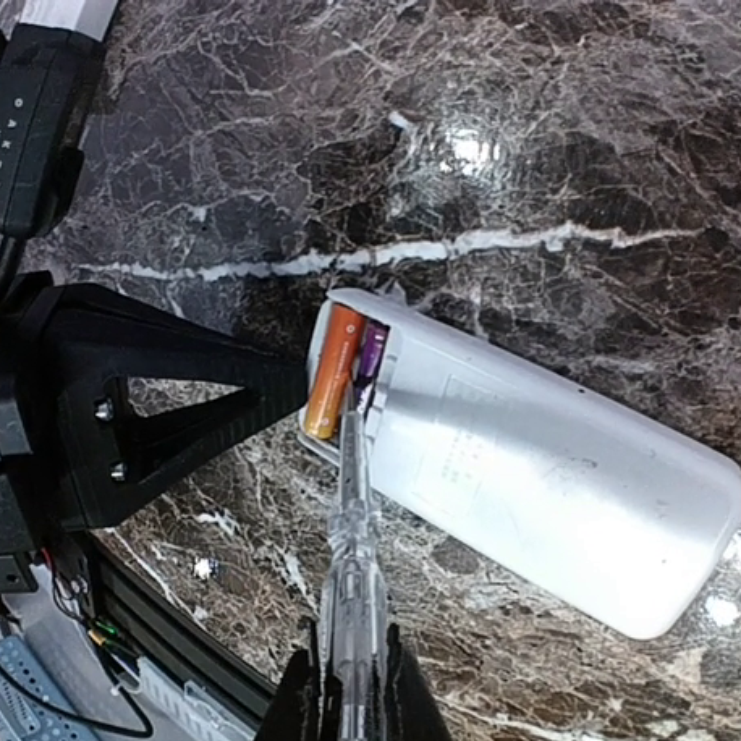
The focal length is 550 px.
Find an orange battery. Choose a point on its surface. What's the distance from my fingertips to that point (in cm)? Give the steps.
Where the fingertips would meet: pixel (350, 670), depth ≈ 9.4 cm
Orange battery: pixel (348, 322), depth ≈ 15.9 cm
Forward = object depth − fingertip depth = 15.9 − 9.4 = 6.5 cm
Right of the fingertips ≈ 0.0 cm
Down from the fingertips ≈ -7.1 cm
Total distance = √(forward² + right² + down²) = √(6.5² + 0.0² + (-7.1)²) = 9.6 cm
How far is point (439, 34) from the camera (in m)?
0.135
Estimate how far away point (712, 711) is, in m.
0.128
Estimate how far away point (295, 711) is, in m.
0.069
